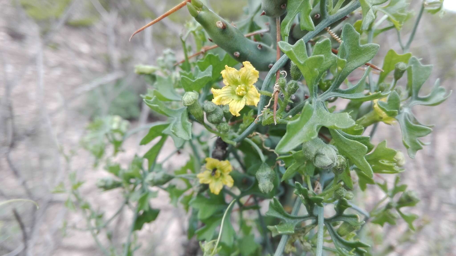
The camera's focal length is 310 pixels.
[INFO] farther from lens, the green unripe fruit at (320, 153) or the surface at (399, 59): The surface at (399, 59)
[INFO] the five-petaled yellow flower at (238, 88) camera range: 132mm
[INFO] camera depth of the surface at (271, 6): 127mm
